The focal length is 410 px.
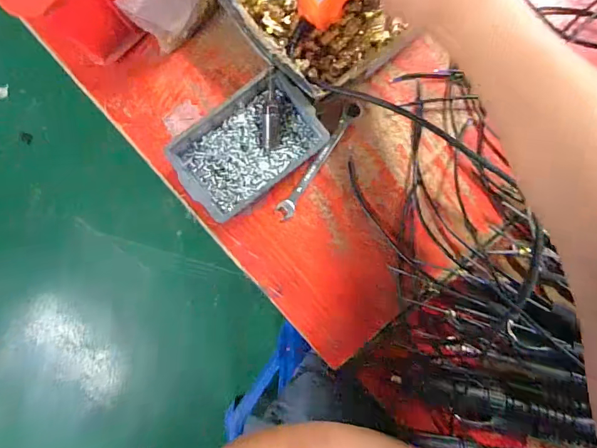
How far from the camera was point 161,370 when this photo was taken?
1334 millimetres

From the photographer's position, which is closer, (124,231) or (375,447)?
(375,447)

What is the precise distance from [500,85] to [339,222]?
22.5 centimetres

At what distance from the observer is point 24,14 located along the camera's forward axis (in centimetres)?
33.2

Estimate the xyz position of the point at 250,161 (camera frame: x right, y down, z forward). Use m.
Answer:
(-0.052, -0.068, 0.446)

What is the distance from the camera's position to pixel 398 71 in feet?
1.535

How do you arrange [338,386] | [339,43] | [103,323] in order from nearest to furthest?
1. [339,43]
2. [338,386]
3. [103,323]

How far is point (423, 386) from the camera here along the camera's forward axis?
18.87 inches

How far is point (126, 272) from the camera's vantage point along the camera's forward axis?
1.332m

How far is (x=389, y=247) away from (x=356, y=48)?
225mm

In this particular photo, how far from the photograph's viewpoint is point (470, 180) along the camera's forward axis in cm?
46.4

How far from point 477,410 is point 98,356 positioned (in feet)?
3.833

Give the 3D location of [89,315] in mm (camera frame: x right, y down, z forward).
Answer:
(-633, 276, 1287)

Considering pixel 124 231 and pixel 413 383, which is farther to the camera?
pixel 124 231

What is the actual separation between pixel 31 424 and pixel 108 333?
33.3cm

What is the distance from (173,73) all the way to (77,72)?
0.102m

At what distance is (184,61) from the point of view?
462mm

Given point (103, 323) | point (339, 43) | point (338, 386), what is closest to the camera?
point (339, 43)

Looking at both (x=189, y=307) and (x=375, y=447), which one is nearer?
(x=375, y=447)

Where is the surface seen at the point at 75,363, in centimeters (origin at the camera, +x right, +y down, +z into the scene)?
(-66.2, 41.5, 126.8)

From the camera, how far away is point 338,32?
452mm

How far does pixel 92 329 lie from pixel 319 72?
1.169 m

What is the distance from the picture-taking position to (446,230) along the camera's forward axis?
0.467 m
